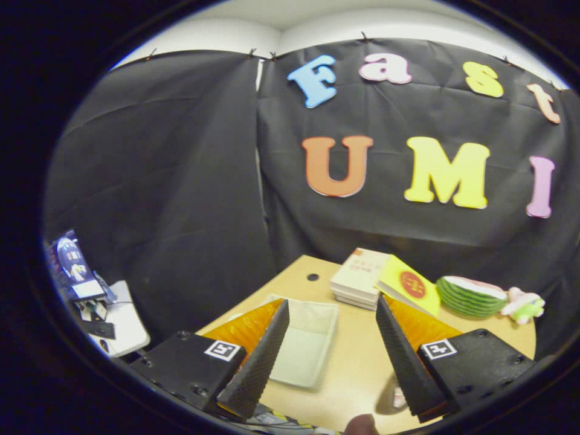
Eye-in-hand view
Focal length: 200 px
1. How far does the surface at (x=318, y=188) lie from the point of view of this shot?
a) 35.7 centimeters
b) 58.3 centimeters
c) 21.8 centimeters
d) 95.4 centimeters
d
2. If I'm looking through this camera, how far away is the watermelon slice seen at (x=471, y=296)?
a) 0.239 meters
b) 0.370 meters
b
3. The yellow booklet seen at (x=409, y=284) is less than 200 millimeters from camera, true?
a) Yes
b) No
b
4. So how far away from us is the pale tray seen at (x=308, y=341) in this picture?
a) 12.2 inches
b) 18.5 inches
b
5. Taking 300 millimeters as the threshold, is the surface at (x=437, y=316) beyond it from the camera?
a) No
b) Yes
b
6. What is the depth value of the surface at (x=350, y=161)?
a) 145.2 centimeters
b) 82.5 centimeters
b
